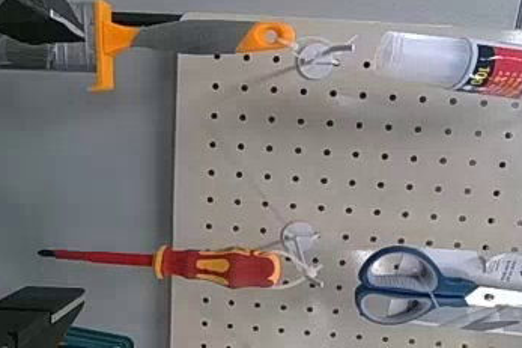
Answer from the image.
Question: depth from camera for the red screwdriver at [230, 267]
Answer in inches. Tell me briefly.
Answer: The red screwdriver at [230, 267] sits about 9.9 inches away.

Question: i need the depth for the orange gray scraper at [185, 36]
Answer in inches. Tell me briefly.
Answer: I'd say 9.1 inches.

